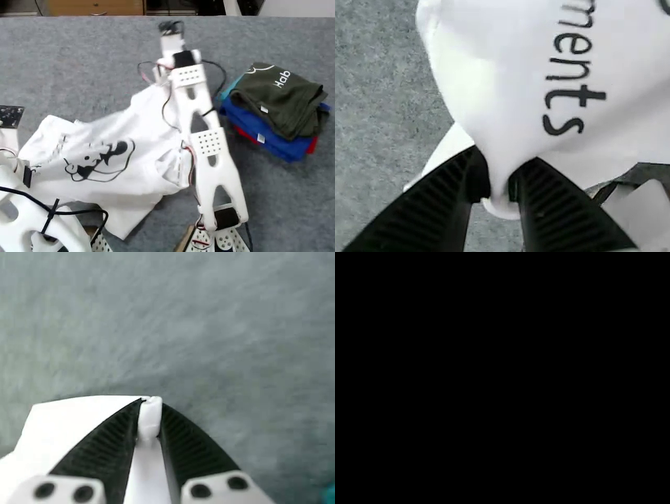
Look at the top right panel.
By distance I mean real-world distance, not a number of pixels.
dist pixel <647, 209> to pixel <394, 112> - 0.161 m
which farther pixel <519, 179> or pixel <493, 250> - Pixel <493, 250>
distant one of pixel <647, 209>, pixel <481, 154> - Pixel <647, 209>
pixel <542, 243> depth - 0.089 m
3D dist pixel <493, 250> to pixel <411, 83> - 0.130 m
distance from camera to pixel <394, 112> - 0.244 m
